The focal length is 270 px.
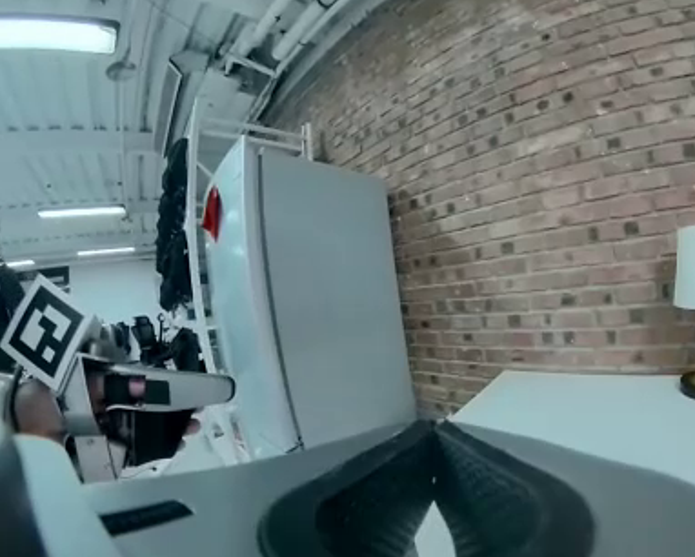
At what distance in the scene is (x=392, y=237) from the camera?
44.80 inches

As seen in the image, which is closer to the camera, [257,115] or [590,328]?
[590,328]

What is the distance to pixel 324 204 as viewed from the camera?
0.871 metres

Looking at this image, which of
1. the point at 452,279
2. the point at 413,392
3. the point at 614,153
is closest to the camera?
the point at 614,153

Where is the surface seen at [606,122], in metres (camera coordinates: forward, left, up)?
(0.459, -0.644, 0.437)

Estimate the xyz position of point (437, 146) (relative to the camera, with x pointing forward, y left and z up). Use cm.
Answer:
(91.6, -30.5, 48.9)

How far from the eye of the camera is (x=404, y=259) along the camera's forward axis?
1.090m

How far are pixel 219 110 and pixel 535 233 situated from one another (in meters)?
2.387

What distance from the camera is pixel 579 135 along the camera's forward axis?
20.70 inches

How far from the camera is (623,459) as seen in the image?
0.244 metres

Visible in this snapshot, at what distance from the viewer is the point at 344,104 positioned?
4.418 feet

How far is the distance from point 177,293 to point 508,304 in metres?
1.234

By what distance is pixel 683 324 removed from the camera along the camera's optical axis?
13.40 inches

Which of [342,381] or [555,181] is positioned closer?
[555,181]

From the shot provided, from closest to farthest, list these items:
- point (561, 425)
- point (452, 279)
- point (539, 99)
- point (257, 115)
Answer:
point (561, 425) → point (539, 99) → point (452, 279) → point (257, 115)

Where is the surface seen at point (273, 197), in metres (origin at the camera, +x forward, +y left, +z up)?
(0.769, 0.206, 0.219)

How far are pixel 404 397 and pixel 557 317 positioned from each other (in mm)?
636

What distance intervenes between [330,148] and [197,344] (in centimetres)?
114.0

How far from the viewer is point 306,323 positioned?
2.596 feet

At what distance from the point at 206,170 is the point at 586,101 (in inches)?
55.04

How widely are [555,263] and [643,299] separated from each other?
26.2 centimetres

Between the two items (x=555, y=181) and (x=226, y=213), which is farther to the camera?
(x=226, y=213)

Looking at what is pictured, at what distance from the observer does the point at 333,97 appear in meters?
1.426
